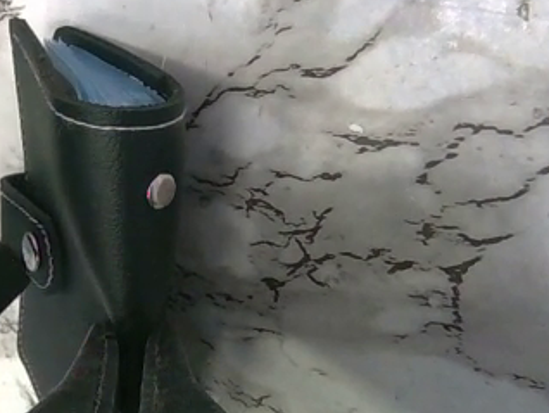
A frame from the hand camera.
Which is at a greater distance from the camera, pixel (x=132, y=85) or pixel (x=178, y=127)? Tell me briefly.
Looks like pixel (x=132, y=85).
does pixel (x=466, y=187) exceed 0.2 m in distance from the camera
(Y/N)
N
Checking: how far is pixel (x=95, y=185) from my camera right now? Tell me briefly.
Close to 0.119 m.
